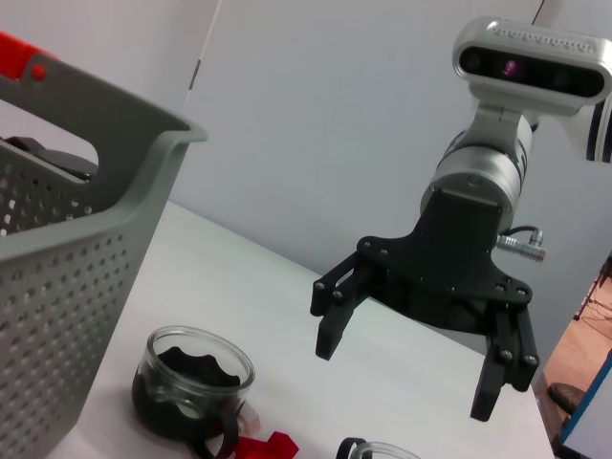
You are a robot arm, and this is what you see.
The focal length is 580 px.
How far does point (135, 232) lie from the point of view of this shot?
29.1 centimeters
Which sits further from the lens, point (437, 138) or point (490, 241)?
Point (437, 138)
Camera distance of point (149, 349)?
37.4 centimeters
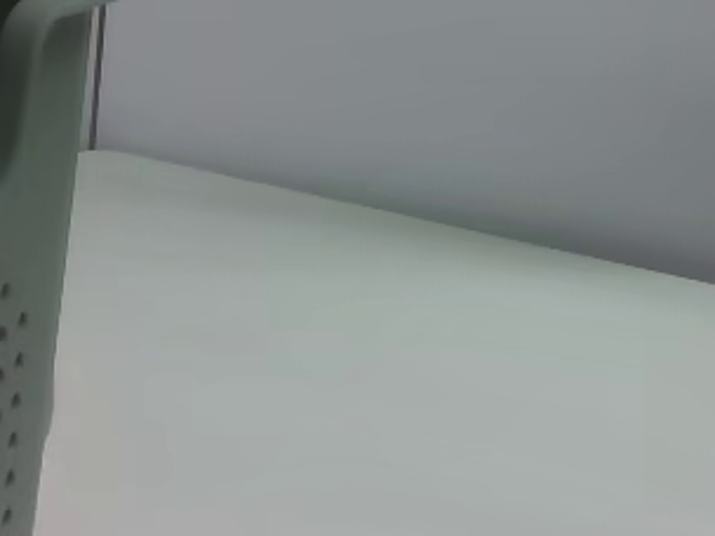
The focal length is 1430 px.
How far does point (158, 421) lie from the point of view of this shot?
55.5 centimeters
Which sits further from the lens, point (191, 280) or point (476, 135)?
Point (476, 135)
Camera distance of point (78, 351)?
60.7 centimeters
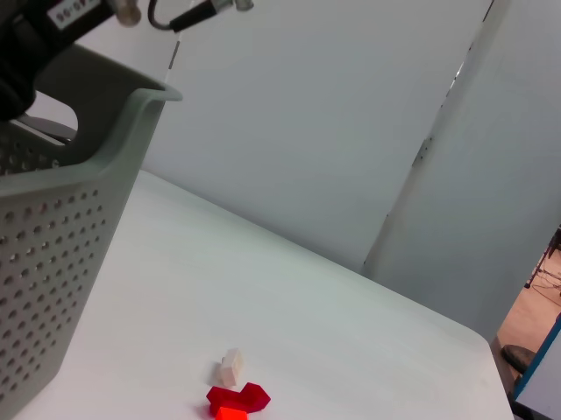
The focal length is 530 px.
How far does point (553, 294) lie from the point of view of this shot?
470.7 centimeters
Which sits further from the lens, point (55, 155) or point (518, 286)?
Point (518, 286)
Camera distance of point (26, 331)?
25.4 centimeters
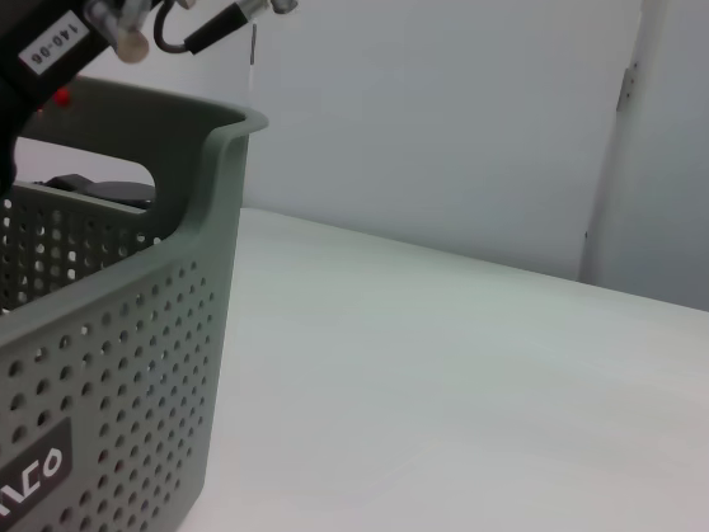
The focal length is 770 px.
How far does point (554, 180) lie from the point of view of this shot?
83.6 centimeters
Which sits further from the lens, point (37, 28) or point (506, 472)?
Point (506, 472)
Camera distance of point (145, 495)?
31.1 centimeters
